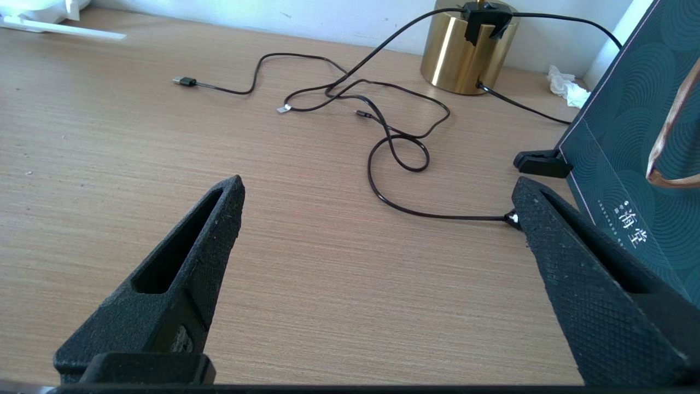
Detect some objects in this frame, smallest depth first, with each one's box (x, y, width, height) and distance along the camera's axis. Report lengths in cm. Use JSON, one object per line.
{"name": "black plastic clip", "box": [514, 149, 59, 29], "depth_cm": 42.5}
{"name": "gold lamp base", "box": [421, 0, 98, 95], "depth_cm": 50.8}
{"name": "crumpled white tissue", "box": [547, 65, 43, 44], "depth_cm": 56.1}

